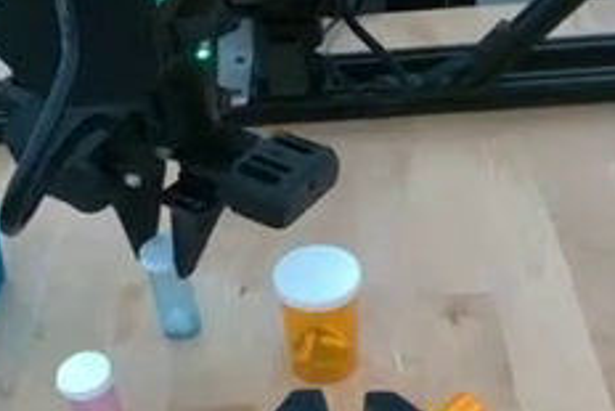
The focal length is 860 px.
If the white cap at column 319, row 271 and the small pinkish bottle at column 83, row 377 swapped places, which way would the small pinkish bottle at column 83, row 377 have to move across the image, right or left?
right

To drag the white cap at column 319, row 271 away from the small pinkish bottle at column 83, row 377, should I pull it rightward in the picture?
yes

